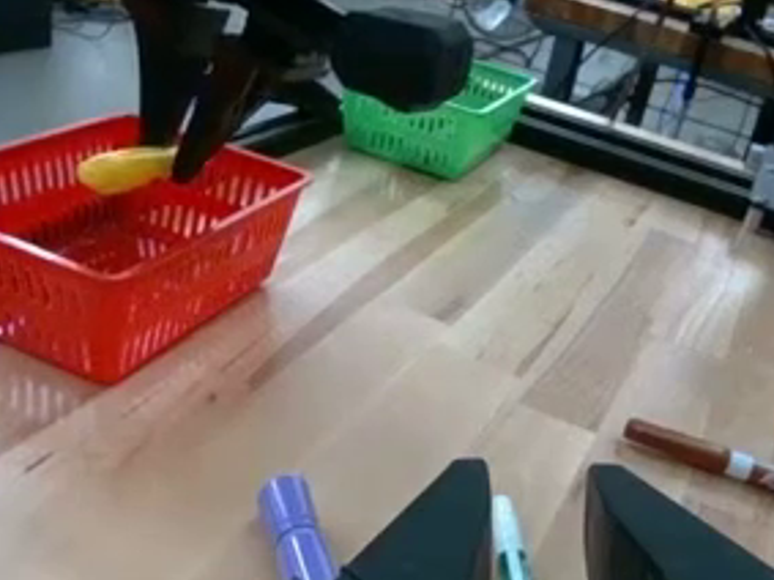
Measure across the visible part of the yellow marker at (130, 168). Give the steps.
Actual size ≈ 3.7 cm
Endpoints: (81, 179), (169, 161)
Size in pixels = sqrt((169 - 81)^2 + (179 - 161)^2) = 90 px
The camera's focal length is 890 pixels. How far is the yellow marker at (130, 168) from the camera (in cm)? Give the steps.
Depth = focal length * actual size / size in pixels = 890 * 3.7 / 90 = 36.6 cm
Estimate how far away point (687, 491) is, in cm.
37.8
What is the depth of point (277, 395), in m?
0.37
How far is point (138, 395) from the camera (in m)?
0.35
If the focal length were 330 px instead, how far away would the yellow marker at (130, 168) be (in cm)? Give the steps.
Depth = focal length * actual size / size in pixels = 330 * 3.7 / 90 = 13.6 cm
